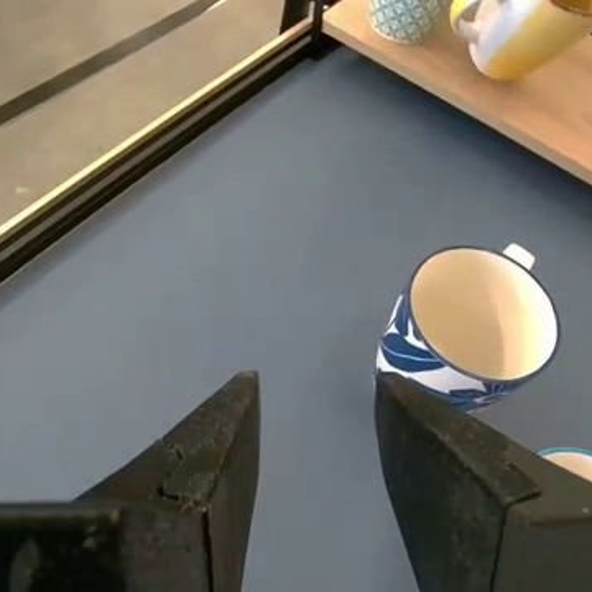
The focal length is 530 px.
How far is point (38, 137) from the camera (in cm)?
160.6
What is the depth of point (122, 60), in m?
1.819
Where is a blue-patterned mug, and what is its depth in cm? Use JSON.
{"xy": [469, 342], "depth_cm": 31.9}
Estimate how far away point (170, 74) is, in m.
1.804
